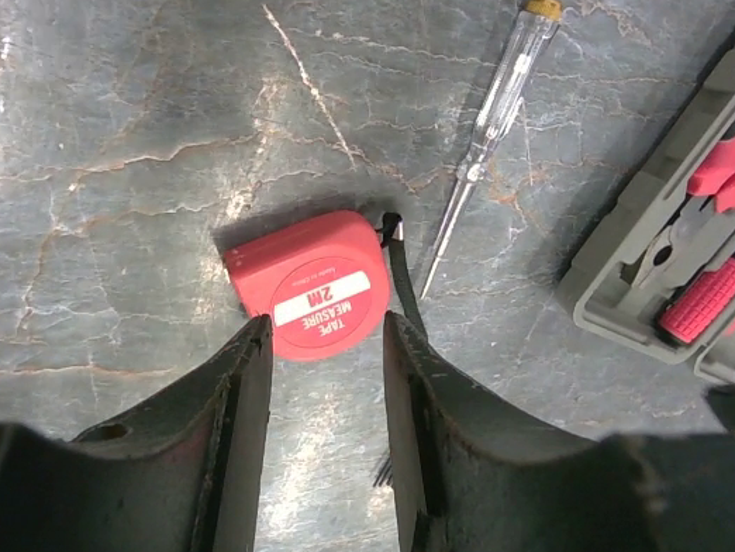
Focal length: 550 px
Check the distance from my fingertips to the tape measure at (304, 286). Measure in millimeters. 64
